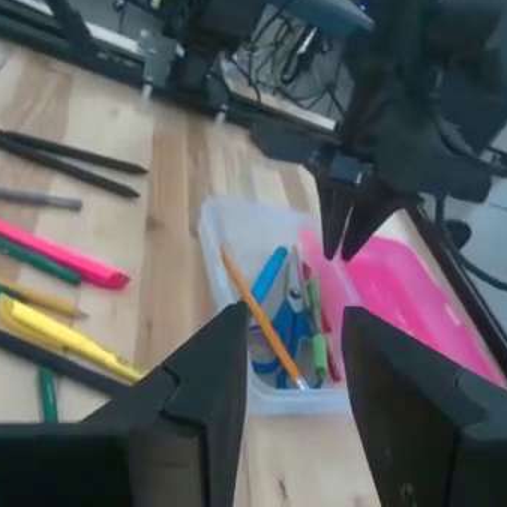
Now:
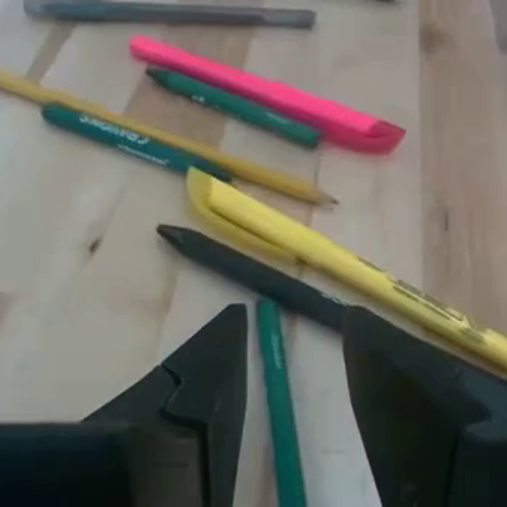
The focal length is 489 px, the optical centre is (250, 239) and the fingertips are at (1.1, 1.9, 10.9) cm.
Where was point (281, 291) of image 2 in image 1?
[54, 364]
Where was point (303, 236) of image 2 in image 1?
[70, 334]
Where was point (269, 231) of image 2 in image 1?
[49, 332]
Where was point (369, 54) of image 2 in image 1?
[115, 230]
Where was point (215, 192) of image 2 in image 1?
[15, 309]
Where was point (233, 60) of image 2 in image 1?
[27, 227]
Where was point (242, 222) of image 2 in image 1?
[32, 326]
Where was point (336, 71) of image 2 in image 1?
[93, 239]
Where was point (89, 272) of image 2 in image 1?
out of view
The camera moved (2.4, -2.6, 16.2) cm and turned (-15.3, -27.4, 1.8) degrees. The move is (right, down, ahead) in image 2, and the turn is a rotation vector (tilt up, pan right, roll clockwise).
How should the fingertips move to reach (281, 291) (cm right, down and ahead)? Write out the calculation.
Same point in image 1: (54, 364)
Lens distortion: small
Corrected for the turn = (54, 364) rotated by (15.3, 27.4, -1.8) degrees = (302, 227)
Parallax in y = 227 - 291 = -64 px
Pixels from centre = 227 - 239 = -12 px
Depth = (focal length * move down - pixels from centre * move ahead) / parallax = (489 * (-2.6) - (-12) * 16.2) / (-64) = (-1271.4 - (-194.4)) / (-64) = -1077 / (-64) = 16.8 cm
Right of the camera = (x - centre x) * depth / focal length = (281 - 250) * 16.8 / 489 = 1.1 cm
Down from the camera = (y - centre y) * depth / focal length = (291 - 239) * 16.8 / 489 = 1.8 cm
Offset = (right, down, depth) - fingertips = (1.1, 1.8, 16.8) - (1.1, 1.9, 10.9) = (0.0, -0.1, 5.9) cm
Would closing now pinch that exact spot? no
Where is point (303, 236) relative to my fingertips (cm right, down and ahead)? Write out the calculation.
Same point in image 1: (70, 334)
Lens distortion: small
Corrected for the turn = (70, 334) rotated by (15.3, 27.4, -1.8) degrees = (315, 200)
Parallax in y = 200 - 236 = -36 px
Pixels from centre = 200 - 239 = -39 px
Depth = (focal length * move down - pixels from centre * move ahead) / parallax = (489 * (-2.6) - (-39) * 16.2) / (-36) = (-1271.4 - (-631.8)) / (-36) = -639.6 / (-36) = 17.8 cm
Right of the camera = (x - centre x) * depth / focal length = (303 - 250) * 17.8 / 489 = 1.9 cm
Down from the camera = (y - centre y) * depth / focal length = (236 - 239) * 17.8 / 489 = -0.1 cm
Offset = (right, down, depth) - fingertips = (1.9, -0.1, 17.8) - (1.1, 1.9, 10.9) = (0.8, -2.0, 6.9) cm
Would closing now pinch that exact spot? no
